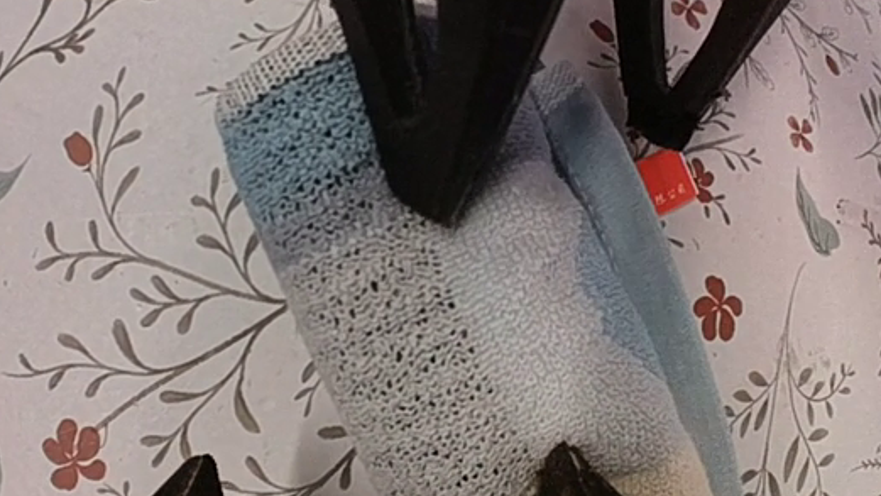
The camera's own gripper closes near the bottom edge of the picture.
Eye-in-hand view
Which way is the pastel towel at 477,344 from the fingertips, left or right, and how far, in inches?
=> Estimate: 0.6 in right.
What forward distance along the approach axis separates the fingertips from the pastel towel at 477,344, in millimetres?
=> Estimated 8 mm.
